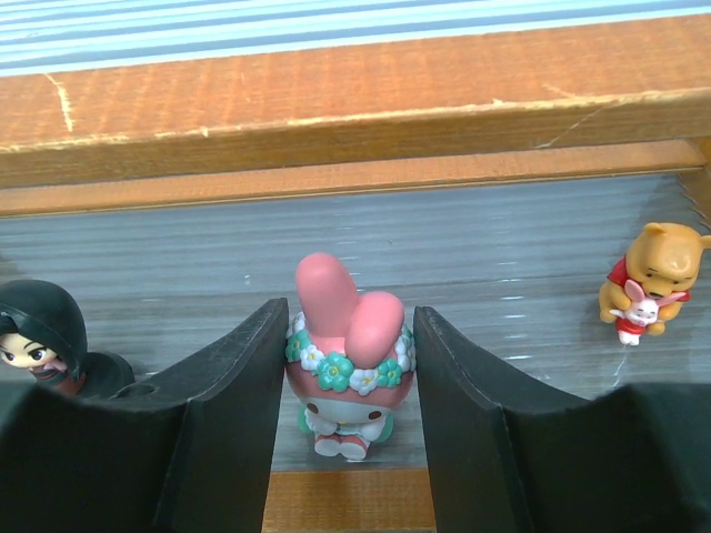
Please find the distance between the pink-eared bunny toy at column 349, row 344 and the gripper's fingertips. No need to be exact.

1 inch

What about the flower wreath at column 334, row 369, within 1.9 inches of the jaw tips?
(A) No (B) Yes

B

